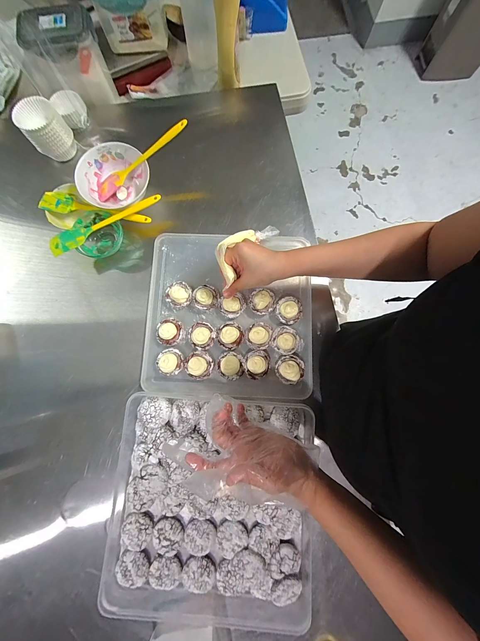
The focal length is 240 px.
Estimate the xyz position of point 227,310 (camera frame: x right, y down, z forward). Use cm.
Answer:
(-2.2, -1.7, 42.7)

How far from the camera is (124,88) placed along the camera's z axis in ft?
1.906

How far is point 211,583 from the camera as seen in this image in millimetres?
359

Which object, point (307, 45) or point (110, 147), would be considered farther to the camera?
point (307, 45)

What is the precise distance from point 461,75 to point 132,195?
221.7cm

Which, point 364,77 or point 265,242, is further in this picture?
point 364,77

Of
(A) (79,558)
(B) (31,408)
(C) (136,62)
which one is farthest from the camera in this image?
(C) (136,62)

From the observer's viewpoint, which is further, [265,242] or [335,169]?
[335,169]

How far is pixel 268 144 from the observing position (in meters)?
0.516

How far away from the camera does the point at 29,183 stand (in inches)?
19.29

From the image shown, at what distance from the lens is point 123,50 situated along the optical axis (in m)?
0.544

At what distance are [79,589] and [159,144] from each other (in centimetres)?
73.6

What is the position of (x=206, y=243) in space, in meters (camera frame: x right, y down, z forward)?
(-0.064, -0.149, 0.464)

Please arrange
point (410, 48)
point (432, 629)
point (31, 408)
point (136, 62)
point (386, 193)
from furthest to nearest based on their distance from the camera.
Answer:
point (410, 48)
point (386, 193)
point (136, 62)
point (31, 408)
point (432, 629)

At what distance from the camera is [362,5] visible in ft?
4.951

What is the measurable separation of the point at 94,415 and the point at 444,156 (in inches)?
81.31

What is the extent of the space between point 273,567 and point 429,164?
1914 mm

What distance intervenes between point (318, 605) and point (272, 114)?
0.892 m

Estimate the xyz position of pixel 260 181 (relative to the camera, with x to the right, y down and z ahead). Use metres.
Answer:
(0.043, -0.281, 0.488)

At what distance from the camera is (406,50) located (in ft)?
4.923

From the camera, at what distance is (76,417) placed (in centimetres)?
52.1

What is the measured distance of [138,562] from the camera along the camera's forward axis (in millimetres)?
364

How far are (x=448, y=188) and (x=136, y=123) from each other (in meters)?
1.640
